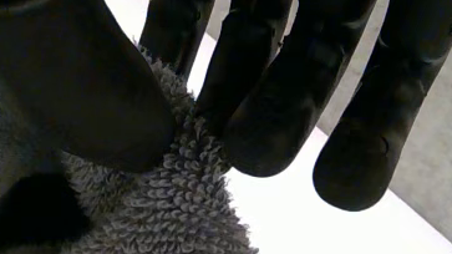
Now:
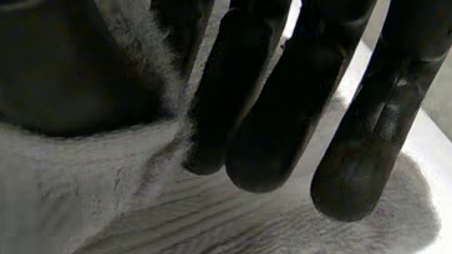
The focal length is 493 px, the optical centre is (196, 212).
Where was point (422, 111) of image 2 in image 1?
[408, 207]
